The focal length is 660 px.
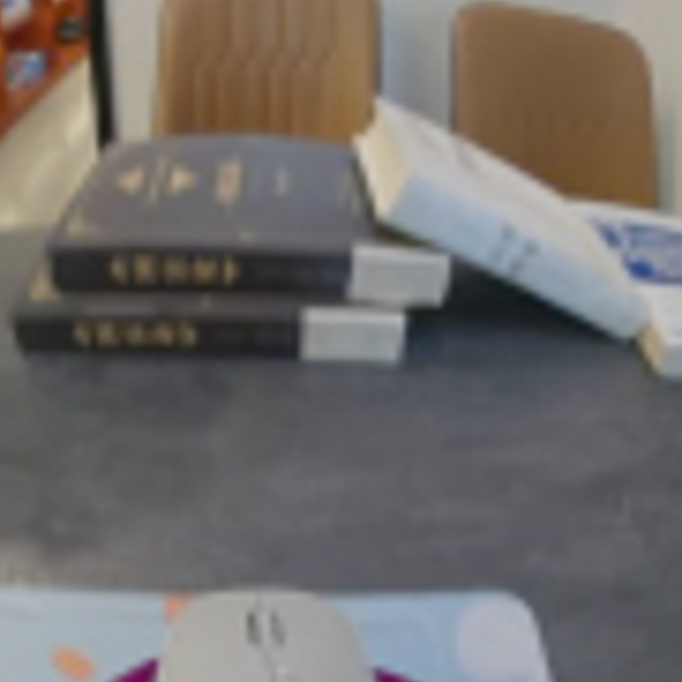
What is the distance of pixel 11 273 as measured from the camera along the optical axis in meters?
0.448

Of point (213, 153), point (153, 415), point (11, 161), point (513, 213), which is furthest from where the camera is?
point (11, 161)

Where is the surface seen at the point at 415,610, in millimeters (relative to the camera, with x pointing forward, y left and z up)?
(266, -35, -115)

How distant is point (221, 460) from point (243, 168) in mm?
221

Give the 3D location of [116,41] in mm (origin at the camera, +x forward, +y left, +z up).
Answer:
(1243, 454, 657)

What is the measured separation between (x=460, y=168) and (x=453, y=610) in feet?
0.907

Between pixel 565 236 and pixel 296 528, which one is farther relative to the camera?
pixel 565 236

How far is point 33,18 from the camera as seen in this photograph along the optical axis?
3.241 metres

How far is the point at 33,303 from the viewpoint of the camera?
366 mm

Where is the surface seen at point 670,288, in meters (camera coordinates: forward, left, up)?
(0.465, -0.258, 0.047)

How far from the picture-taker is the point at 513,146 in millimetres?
995

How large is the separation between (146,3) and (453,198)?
1.133 m

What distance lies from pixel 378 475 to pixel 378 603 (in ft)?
0.246

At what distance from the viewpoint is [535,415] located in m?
0.376

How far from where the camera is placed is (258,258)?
0.373 meters

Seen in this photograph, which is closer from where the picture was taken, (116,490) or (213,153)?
(116,490)

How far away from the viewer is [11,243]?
482mm

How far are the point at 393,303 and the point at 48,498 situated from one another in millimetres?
224

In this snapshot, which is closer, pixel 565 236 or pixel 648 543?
pixel 648 543

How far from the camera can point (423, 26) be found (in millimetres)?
1278

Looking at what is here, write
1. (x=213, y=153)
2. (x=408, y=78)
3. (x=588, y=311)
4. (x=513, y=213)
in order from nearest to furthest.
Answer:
1. (x=513, y=213)
2. (x=588, y=311)
3. (x=213, y=153)
4. (x=408, y=78)

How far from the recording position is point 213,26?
1.109 metres

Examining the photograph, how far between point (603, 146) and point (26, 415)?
102.8cm
